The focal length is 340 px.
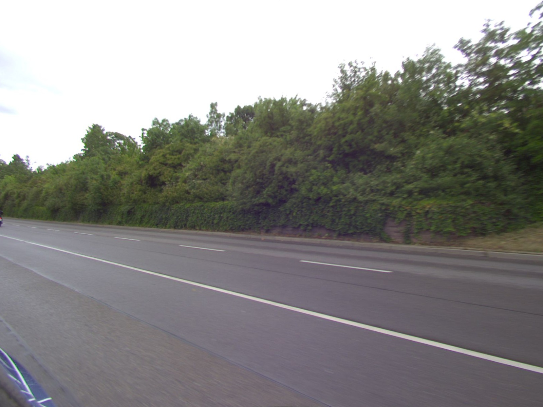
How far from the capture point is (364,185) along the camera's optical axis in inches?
482

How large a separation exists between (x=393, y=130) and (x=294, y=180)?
447 cm

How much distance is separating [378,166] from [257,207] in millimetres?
6011

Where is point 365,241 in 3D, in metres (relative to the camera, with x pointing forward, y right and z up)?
(11.76, 3.32, -1.29)

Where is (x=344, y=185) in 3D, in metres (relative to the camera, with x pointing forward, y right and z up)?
(13.21, 2.89, 0.71)

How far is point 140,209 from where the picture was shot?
23923 mm

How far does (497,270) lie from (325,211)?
6810 millimetres

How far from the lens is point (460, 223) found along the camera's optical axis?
10067mm

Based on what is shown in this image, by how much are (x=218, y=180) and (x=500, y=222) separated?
13551mm

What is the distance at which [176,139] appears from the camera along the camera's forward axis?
98.0 feet

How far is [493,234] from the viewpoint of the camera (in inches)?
393

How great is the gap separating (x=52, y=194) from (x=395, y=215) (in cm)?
3717

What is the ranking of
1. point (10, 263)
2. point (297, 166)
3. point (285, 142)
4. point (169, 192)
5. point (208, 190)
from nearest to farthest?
point (10, 263)
point (297, 166)
point (285, 142)
point (208, 190)
point (169, 192)

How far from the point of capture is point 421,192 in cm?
1099

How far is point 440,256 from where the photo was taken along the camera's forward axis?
9.22 metres

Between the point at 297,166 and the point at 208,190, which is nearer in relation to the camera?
the point at 297,166

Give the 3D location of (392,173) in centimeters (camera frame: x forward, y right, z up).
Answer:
(1223, 445, 105)

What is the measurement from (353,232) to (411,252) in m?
2.49

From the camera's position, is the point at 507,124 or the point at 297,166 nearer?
the point at 507,124

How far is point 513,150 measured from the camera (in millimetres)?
11256

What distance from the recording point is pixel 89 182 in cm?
3325

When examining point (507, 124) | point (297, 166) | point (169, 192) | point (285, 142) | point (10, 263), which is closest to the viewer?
point (10, 263)

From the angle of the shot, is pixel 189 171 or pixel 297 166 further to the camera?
pixel 189 171
